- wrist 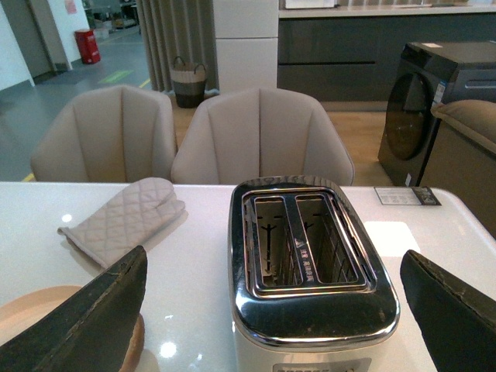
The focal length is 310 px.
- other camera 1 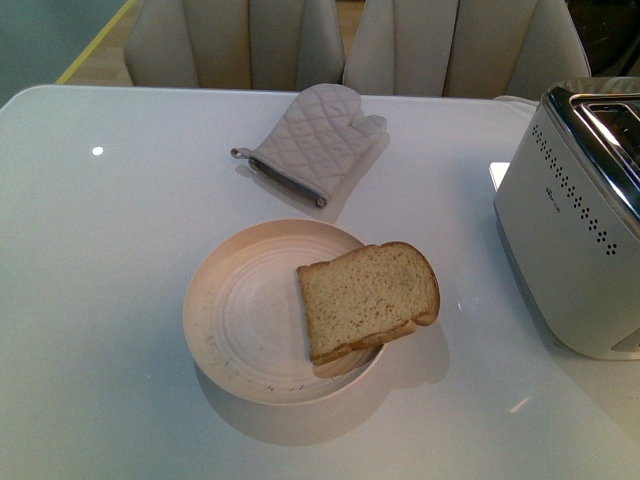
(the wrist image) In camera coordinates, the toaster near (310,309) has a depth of 26.1 cm.
